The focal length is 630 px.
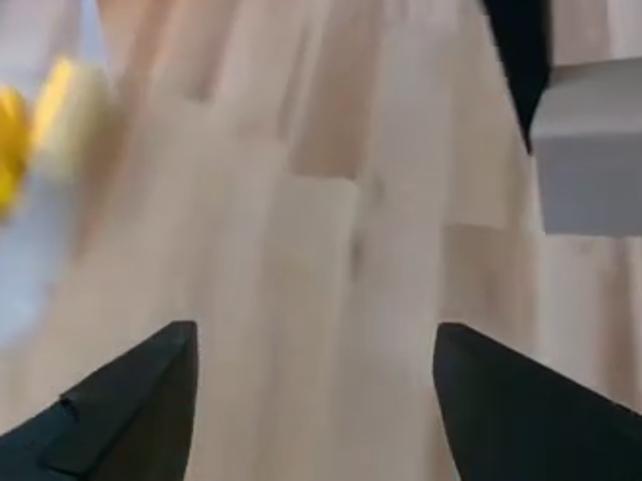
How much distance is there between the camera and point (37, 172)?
0.31 metres

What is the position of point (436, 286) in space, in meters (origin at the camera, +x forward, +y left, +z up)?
(0.302, -0.054, -0.022)

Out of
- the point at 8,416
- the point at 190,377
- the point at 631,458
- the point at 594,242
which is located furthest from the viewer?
the point at 594,242

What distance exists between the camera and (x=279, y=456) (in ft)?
0.87

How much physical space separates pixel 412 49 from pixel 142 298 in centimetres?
21.4

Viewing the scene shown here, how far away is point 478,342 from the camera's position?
9.8cm

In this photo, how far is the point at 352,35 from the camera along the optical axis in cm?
38.3

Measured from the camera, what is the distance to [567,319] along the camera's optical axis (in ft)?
0.96

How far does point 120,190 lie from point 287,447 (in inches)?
6.40

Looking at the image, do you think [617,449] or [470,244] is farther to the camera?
[470,244]

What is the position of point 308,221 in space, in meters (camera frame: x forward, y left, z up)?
(0.320, 0.007, 0.010)

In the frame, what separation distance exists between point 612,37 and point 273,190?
21.9cm

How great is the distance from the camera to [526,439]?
7.8cm

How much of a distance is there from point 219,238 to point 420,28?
0.18 m

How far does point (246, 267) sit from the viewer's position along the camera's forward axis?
0.31 metres

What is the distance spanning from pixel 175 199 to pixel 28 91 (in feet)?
0.41

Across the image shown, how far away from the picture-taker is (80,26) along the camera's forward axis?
392mm

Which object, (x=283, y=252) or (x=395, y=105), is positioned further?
(x=395, y=105)

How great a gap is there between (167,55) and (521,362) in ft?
1.11

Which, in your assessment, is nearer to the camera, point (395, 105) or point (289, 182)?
point (289, 182)

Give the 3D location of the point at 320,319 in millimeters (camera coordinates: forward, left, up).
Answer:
(295, 1, -37)

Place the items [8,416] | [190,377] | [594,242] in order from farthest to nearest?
[594,242]
[8,416]
[190,377]

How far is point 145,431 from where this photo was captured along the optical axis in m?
0.07
